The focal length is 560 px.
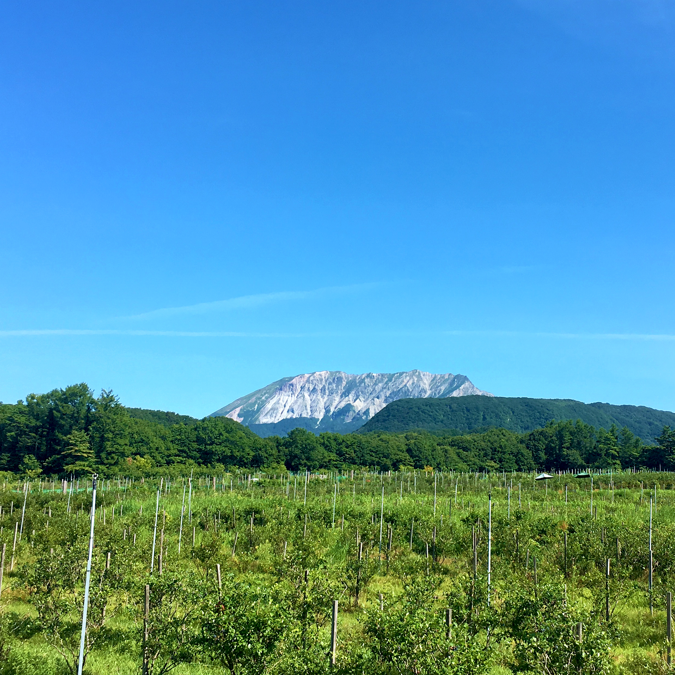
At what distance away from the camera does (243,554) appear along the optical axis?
3772 cm

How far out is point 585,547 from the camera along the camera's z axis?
1353 inches

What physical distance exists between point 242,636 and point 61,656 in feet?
34.6

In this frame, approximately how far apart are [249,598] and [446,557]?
93.6 ft

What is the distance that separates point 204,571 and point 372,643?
20.8m

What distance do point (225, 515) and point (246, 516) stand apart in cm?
192

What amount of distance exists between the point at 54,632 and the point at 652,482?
266 ft

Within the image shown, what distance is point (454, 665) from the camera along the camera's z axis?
1297 centimetres

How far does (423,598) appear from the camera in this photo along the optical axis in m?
21.0

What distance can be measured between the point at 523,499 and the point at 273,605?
55.3 m

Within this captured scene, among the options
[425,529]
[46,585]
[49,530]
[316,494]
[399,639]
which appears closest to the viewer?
[399,639]

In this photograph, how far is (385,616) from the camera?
1498 cm

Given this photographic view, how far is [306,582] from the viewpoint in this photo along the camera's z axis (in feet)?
71.5

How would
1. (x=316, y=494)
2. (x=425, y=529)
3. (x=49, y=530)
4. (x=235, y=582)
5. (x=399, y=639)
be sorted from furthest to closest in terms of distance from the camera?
(x=316, y=494), (x=425, y=529), (x=49, y=530), (x=235, y=582), (x=399, y=639)

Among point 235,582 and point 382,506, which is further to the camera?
point 382,506

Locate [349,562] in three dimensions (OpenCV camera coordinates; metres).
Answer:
(0.67, 12.45, 31.27)

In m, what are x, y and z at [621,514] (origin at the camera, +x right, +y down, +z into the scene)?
(25.10, 15.69, 49.84)

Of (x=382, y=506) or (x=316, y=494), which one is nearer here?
(x=382, y=506)

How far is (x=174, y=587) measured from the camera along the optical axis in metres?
19.0

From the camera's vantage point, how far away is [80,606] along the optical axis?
19.0 meters

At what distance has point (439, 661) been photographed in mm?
13383

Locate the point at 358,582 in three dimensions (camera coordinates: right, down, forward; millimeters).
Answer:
(1116, 12844, 29594)

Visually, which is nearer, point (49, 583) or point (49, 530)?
point (49, 583)
